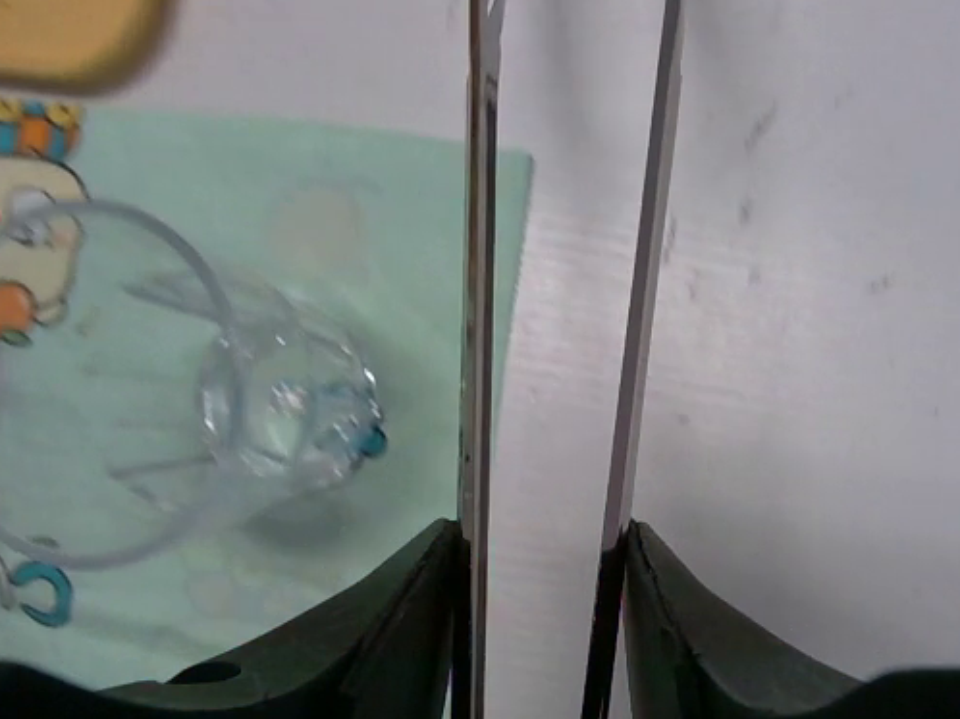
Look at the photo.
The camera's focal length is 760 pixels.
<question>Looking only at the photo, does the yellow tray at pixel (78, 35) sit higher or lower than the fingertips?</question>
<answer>Higher.</answer>
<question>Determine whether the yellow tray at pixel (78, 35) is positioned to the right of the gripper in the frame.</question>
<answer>No.</answer>
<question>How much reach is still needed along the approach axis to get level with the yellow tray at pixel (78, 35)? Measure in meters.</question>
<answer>0.196 m.</answer>
